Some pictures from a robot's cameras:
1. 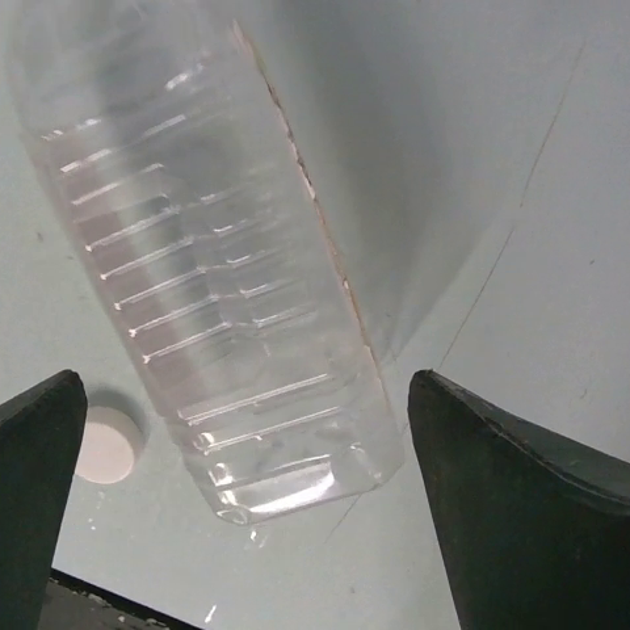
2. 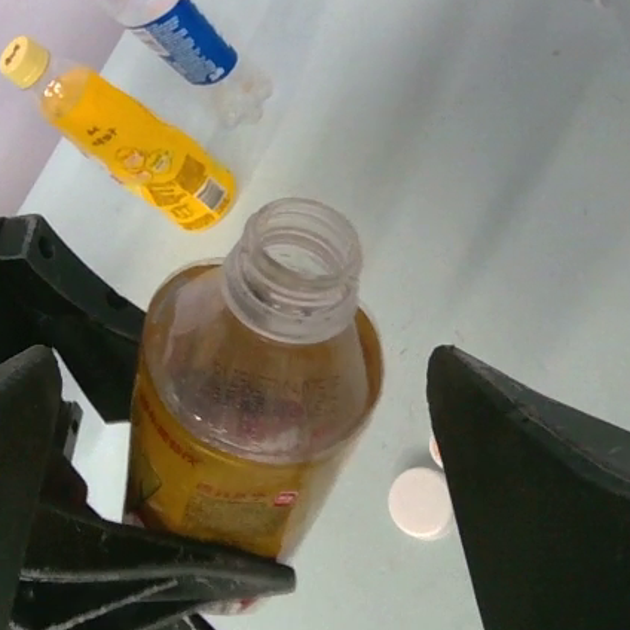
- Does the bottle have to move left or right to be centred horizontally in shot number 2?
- right
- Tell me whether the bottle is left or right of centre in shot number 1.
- left
